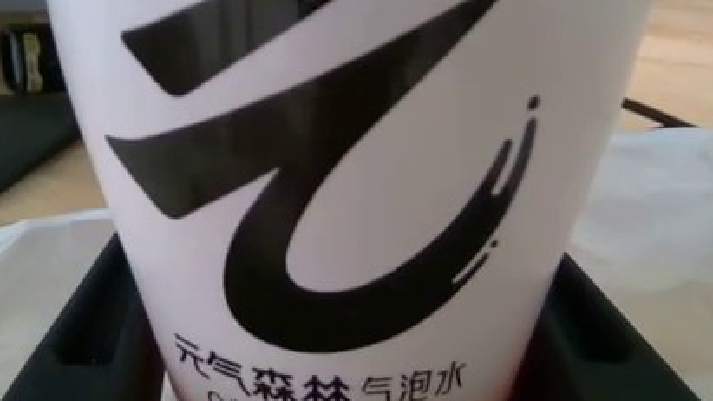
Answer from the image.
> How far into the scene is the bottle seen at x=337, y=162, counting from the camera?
Approximately 0.055 m
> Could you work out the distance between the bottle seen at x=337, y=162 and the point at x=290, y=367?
Approximately 0.028 m
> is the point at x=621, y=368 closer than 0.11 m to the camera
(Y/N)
Y
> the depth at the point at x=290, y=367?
Approximately 0.068 m
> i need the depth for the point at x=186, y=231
Approximately 0.061 m
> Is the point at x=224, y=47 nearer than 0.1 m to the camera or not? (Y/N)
Y
